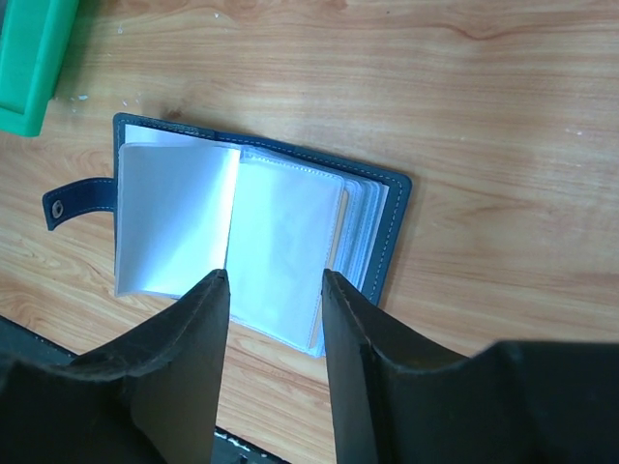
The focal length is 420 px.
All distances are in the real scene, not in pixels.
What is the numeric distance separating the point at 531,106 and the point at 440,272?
0.08 metres

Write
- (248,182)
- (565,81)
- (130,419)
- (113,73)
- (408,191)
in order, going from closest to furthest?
1. (130,419)
2. (565,81)
3. (408,191)
4. (248,182)
5. (113,73)

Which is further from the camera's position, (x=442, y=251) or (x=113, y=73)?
(x=113, y=73)

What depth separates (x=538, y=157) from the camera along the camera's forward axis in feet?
0.54

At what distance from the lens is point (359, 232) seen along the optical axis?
0.637ft

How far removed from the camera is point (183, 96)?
224 mm

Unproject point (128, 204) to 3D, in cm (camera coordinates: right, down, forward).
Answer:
(-8.9, -1.4, 19.7)

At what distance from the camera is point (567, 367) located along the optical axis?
0.03 meters

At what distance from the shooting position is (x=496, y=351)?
0.119 feet

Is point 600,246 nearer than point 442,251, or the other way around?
point 600,246

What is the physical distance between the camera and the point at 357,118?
18.9cm

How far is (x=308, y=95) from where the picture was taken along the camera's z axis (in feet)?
0.64

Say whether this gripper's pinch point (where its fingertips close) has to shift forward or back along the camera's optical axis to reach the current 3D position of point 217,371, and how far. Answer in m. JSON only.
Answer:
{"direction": "back", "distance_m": 0.035}

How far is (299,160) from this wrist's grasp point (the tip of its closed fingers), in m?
0.07

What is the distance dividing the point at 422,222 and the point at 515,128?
5.2 cm

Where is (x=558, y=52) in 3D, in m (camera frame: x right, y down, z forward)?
(0.088, -0.064, 0.154)

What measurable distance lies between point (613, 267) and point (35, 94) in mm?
296

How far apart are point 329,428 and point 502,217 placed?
15.4 cm

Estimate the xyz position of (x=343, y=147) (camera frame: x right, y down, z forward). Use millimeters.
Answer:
(15, -39, 194)

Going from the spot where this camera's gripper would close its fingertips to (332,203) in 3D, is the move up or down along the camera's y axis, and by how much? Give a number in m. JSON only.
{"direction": "up", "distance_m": 0.030}

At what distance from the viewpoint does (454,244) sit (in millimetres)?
186

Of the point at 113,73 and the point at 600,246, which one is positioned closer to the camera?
the point at 600,246

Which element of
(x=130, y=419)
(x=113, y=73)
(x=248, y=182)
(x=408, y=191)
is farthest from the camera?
(x=113, y=73)

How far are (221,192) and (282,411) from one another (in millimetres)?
139

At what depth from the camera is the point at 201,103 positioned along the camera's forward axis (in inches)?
8.66

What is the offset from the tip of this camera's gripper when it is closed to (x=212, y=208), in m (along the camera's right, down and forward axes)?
(-0.034, -0.030, 0.072)

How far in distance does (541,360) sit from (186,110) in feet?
0.73
